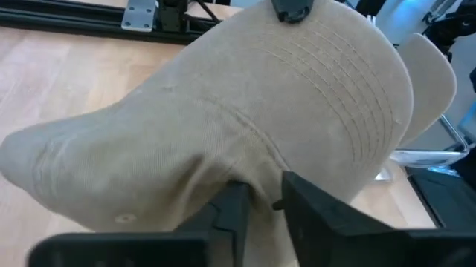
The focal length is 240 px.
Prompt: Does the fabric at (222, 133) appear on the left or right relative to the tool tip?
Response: Left.

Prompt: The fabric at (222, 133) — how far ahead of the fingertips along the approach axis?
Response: Roughly 0.008 meters.

